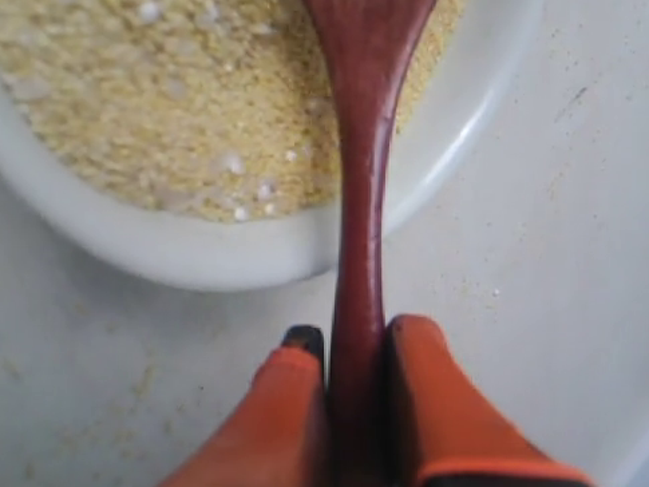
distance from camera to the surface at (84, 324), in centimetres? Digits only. 17.8
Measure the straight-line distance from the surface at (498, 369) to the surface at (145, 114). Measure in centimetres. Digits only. 29.8
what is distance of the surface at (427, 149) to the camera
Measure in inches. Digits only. 6.2
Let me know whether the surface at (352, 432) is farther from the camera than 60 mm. yes
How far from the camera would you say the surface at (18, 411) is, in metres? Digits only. 0.176
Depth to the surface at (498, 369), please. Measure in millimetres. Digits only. 363
